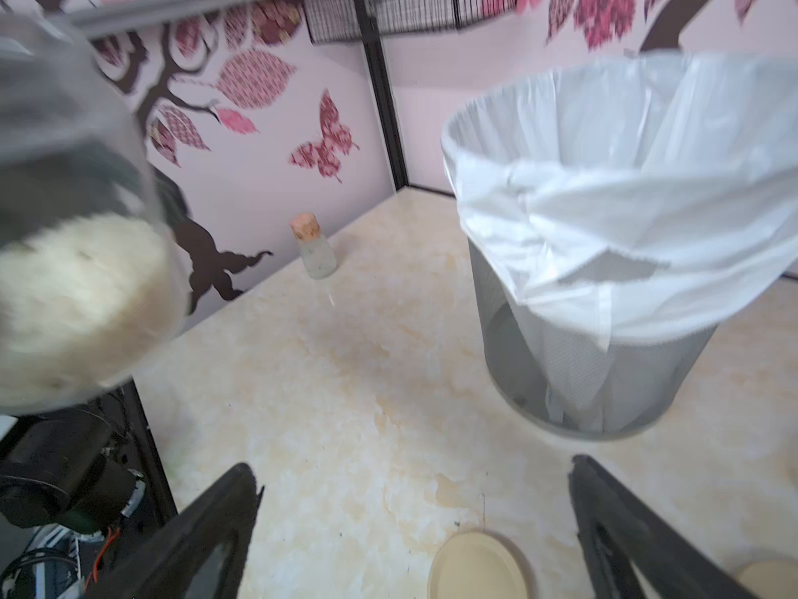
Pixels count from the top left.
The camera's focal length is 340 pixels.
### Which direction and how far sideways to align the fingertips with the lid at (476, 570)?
5.5cm right

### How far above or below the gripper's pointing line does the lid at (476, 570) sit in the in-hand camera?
25.1cm down

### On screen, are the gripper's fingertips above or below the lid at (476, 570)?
above

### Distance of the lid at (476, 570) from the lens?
29.5cm

